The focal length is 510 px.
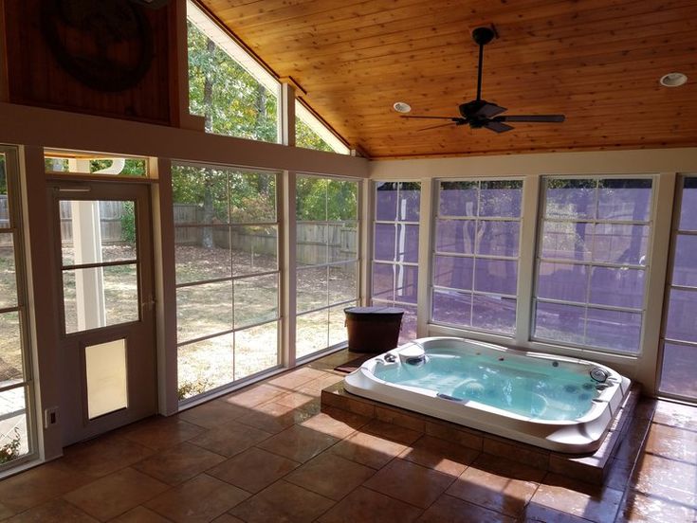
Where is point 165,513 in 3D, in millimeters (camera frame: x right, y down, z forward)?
(-1189, 1635, 3293)

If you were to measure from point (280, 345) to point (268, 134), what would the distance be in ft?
8.47

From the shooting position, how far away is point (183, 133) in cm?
452

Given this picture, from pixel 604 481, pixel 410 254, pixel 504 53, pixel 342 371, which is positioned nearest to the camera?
pixel 604 481

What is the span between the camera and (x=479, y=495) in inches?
139

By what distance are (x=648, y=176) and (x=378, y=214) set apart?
3366mm

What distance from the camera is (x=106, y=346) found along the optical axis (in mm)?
4332

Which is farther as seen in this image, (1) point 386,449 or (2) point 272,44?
(2) point 272,44

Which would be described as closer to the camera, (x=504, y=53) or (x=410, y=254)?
(x=504, y=53)

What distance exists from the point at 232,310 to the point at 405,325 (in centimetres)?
283

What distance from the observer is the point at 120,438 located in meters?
4.30

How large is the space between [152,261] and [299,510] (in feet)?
8.20

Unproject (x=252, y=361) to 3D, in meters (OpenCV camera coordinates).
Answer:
(-1.08, 1.13, 5.74)

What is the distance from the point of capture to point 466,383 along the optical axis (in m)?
5.60

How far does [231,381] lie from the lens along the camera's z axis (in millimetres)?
5484

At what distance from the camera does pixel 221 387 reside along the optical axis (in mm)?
5359

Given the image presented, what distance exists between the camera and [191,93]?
6.65 meters

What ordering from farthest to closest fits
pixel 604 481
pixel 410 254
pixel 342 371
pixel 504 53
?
pixel 410 254 > pixel 342 371 > pixel 504 53 > pixel 604 481

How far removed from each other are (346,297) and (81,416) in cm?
385

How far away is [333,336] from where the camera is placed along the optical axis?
23.0 feet

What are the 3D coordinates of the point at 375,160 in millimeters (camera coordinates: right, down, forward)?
(372, -1415, 7105)

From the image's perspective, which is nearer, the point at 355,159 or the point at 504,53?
the point at 504,53

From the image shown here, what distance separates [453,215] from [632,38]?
10.2 feet
